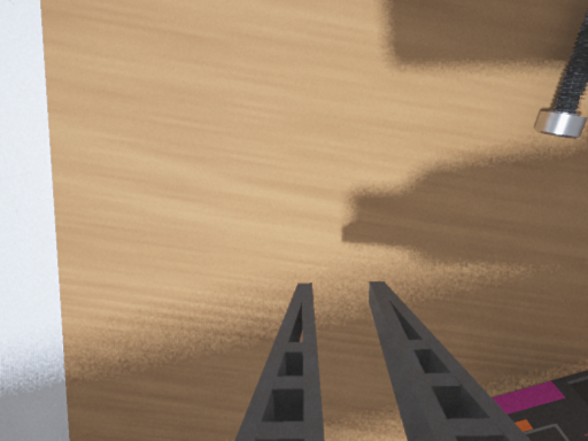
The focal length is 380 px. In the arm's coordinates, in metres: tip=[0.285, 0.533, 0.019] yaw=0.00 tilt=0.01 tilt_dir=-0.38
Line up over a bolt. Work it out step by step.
Bolt: at (570, 93)
Where the gripper would land: (328, 238)
Offset right in the picture: about 0.071 m
Offset up in the picture: about 0.048 m
Picture right, in the arm's axes = (cos(yaw), sin(yaw)) = (cos(0.00), sin(0.00)) = (1.000, 0.000)
Picture up, in the arm's axes = (-sin(yaw), cos(yaw)) = (0.000, 1.000)
Move = offset right * picture right + offset up * picture up = 0.071 * (1.000, 0.000) + 0.048 * (0.000, 1.000) = (0.071, 0.048) m
Goal = tip + move = (0.285, 0.533) + (0.071, 0.048) = (0.356, 0.581) m
Distance to move = sqrt(0.071^2 + 0.048^2) = 0.086 m
Already lined up (within 0.02 m)? 0.086 >= 0.02, so no
